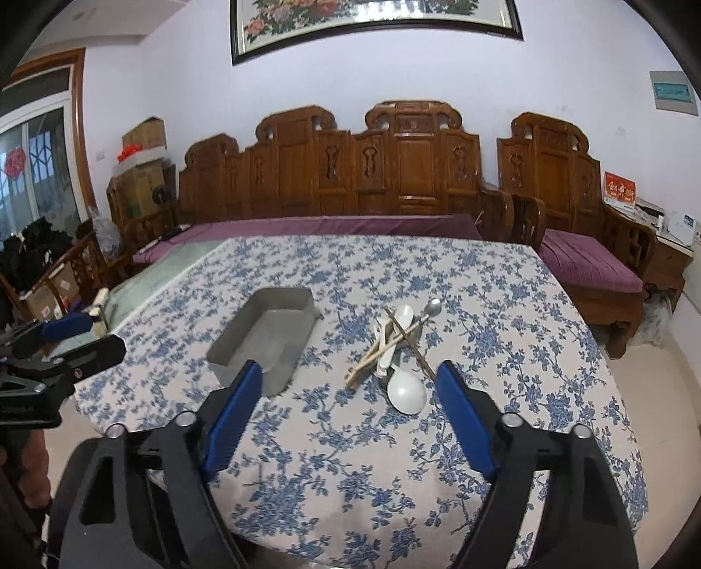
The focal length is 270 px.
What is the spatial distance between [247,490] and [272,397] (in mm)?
143

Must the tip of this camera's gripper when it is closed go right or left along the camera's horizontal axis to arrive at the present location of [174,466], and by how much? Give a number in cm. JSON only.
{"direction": "left", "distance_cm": 5.0}

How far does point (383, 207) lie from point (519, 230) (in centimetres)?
73.9

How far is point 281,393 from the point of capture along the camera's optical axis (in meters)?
0.356

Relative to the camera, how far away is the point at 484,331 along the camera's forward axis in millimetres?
420

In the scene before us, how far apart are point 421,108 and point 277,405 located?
1476mm

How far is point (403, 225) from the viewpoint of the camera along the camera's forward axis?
121.1cm

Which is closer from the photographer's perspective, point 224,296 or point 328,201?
point 224,296

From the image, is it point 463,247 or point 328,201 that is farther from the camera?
point 328,201

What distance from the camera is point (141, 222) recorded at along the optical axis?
4.704 feet

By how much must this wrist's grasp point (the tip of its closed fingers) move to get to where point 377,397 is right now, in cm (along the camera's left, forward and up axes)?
(-3.7, 21.1, -9.9)

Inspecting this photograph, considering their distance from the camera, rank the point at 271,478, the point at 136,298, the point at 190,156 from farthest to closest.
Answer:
the point at 190,156, the point at 136,298, the point at 271,478

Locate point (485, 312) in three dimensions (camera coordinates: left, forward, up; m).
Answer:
(-0.259, 0.464, -0.032)

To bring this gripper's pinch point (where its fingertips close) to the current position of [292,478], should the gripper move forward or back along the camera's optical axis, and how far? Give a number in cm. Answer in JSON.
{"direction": "forward", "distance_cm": 11.9}

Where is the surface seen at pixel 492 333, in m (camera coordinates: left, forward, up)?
(-0.247, 0.416, -0.065)

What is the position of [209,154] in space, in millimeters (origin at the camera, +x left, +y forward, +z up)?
(1002, 1564, 1015)

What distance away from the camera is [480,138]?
1.145 meters

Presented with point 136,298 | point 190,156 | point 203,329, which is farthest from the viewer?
point 190,156

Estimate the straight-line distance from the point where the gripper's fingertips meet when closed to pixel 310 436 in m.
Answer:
0.220

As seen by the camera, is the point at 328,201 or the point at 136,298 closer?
the point at 136,298

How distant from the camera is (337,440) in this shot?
0.287 m

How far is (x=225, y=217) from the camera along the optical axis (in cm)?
168.8

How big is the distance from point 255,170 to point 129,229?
973 millimetres

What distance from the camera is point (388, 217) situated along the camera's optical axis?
1354mm

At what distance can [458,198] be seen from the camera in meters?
1.259

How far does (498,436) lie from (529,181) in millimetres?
1539

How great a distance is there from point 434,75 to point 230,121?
1337 millimetres
